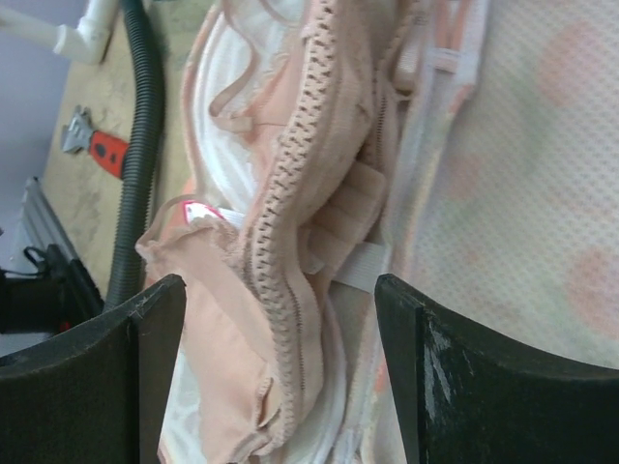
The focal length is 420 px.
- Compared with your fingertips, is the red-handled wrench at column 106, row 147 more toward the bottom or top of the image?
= top
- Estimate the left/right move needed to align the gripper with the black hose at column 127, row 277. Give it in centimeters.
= left 13.3
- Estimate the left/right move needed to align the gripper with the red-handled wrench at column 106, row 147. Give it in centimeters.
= left 18.0
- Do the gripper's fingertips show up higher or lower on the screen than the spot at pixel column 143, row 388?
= higher
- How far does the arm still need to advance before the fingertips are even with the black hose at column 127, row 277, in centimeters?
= 11.6
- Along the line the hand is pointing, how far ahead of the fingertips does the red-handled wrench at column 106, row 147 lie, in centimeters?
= 25.8
